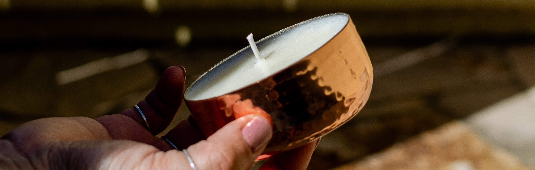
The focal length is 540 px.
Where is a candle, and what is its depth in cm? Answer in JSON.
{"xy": [288, 81], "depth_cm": 22.7}
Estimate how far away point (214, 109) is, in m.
0.241
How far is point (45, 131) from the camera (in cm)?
27.6
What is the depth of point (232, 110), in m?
0.239
